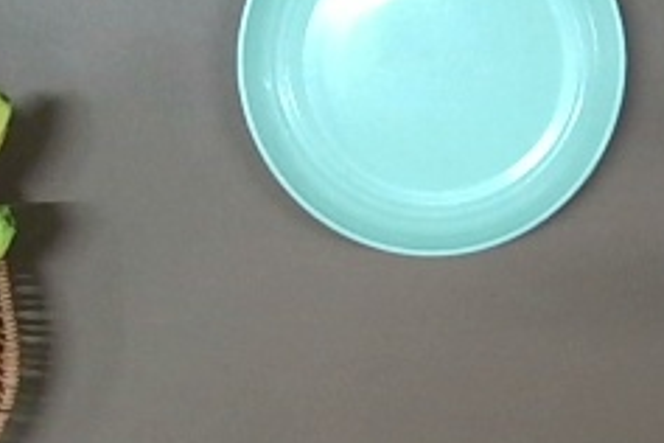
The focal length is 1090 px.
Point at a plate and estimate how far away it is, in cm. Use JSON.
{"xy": [432, 60], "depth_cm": 57.6}
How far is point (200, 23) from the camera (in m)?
0.579
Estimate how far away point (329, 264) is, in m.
0.601
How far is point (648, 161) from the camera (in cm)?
58.7
